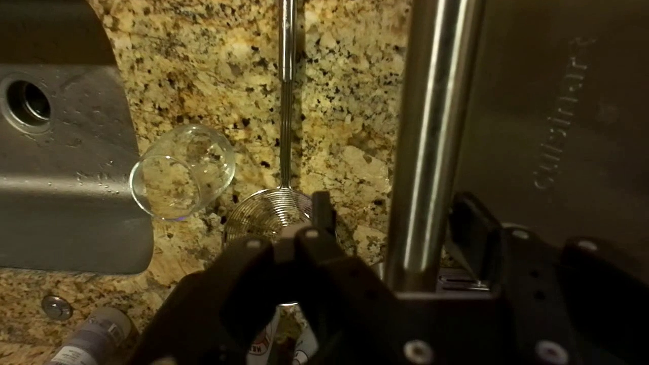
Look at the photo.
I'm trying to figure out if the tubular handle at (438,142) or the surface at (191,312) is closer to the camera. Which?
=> The surface at (191,312)
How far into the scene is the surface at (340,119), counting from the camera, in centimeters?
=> 41.5 cm
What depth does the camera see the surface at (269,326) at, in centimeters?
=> 47.3 cm
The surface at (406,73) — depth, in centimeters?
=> 11.0 cm
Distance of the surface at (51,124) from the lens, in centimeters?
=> 74.4 cm
